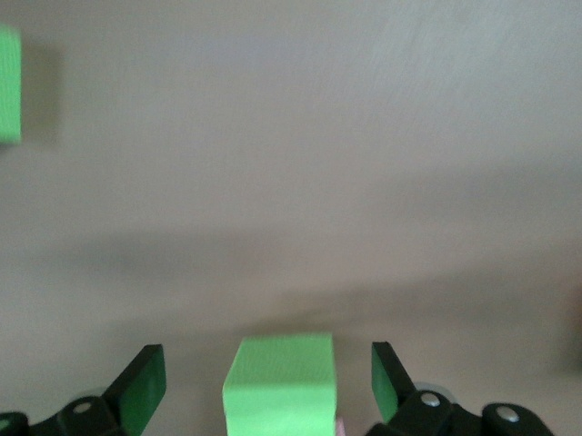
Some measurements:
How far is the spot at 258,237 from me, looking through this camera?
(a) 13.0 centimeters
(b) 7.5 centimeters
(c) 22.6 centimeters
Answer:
c
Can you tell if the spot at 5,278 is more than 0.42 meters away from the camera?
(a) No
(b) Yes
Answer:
a
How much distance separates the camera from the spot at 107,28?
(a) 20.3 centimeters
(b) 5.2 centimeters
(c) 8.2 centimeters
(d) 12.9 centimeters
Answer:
a
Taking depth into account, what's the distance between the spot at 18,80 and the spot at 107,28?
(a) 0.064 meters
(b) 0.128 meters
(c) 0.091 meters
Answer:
a
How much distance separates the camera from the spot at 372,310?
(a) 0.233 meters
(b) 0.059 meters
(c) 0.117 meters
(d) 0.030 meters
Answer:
a
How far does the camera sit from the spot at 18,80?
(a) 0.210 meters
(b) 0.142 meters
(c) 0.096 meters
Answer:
a
